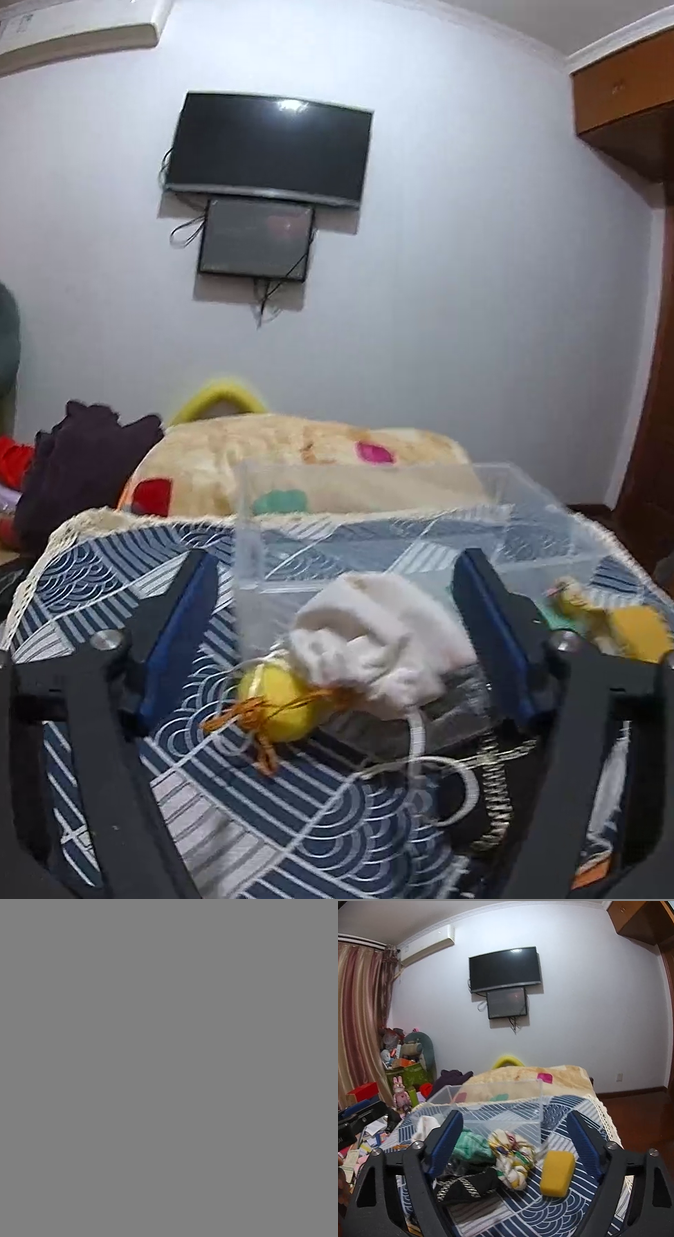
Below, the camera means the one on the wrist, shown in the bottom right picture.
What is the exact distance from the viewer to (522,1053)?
5.418 ft

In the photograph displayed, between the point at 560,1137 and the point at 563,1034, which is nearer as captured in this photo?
the point at 560,1137

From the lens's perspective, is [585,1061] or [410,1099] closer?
[410,1099]

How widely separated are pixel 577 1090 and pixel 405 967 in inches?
99.67

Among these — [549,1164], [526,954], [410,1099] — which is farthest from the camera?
[526,954]

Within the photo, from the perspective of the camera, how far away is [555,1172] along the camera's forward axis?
156 millimetres

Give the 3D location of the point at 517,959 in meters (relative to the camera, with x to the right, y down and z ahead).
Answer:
(0.098, -1.098, 1.329)

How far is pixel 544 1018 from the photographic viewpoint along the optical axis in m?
1.511

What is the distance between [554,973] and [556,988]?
162 millimetres

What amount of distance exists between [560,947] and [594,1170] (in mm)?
1865

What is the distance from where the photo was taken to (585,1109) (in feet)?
0.971

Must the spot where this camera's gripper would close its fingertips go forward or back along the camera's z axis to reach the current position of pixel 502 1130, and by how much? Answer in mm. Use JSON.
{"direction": "forward", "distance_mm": 78}

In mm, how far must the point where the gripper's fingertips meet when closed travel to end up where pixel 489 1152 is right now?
95

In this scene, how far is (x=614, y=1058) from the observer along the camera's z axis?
146.4 cm

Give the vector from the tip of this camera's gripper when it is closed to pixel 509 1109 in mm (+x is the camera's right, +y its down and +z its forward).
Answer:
(1, 60, 260)

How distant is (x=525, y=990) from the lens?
1.414m

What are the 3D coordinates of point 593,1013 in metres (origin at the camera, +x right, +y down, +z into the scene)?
(0.889, -0.581, 1.389)

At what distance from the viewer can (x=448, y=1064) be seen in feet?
6.027

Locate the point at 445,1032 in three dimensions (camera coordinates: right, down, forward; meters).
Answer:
(-0.711, -0.418, 1.742)

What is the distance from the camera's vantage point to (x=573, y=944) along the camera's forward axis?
1214mm

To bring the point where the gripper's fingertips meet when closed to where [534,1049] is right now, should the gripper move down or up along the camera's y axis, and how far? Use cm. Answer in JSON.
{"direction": "up", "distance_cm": 24.0}

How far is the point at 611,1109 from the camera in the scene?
1382 mm

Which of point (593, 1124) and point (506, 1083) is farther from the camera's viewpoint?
point (506, 1083)

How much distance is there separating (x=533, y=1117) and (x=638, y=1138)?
126.3 centimetres

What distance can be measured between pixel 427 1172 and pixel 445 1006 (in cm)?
189.7

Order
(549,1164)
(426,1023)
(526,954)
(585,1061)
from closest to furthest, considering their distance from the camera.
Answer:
1. (549,1164)
2. (526,954)
3. (585,1061)
4. (426,1023)

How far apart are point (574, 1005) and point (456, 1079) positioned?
4.251 ft
